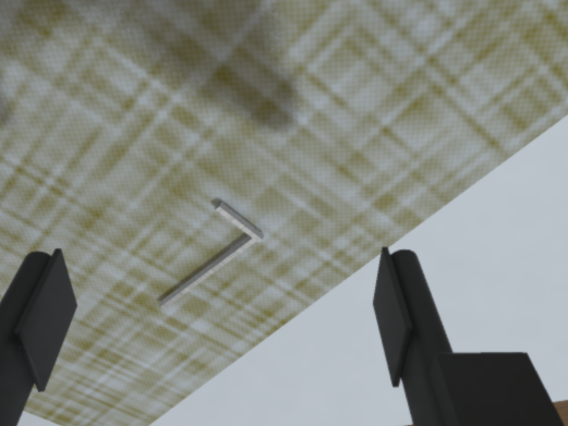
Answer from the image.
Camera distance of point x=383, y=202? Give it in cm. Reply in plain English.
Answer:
Point x=383, y=202 lies at roughly 20.5 cm from the camera.
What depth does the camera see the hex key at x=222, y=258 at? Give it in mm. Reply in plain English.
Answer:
The depth of the hex key at x=222, y=258 is 219 mm.
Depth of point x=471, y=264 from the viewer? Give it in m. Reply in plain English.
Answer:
Point x=471, y=264 has a depth from the camera of 0.228 m.
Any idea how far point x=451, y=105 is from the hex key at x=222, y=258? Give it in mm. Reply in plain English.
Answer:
The hex key at x=222, y=258 lies at a distance from point x=451, y=105 of about 109 mm.
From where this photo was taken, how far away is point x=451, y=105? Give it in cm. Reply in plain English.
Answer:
In this image, the depth of point x=451, y=105 is roughly 17.9 cm.
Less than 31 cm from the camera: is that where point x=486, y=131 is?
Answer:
Yep.
